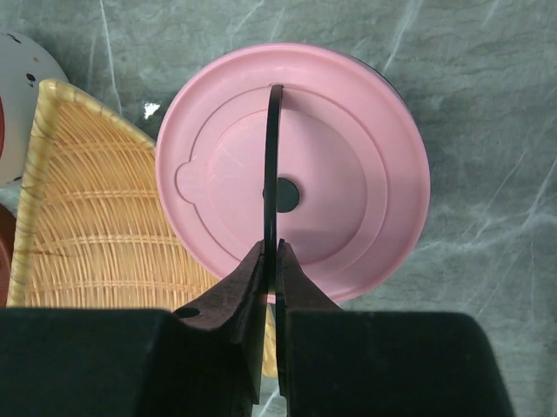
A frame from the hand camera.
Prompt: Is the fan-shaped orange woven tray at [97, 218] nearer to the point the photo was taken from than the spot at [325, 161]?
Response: No.

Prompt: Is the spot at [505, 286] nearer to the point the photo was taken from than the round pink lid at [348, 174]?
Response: No.

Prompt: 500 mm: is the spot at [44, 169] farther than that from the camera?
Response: No.

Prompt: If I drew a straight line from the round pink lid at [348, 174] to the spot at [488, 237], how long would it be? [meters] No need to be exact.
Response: 0.13 m.

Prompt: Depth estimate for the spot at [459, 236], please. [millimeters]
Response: 223 mm.

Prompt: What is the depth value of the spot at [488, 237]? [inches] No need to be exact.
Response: 9 in.

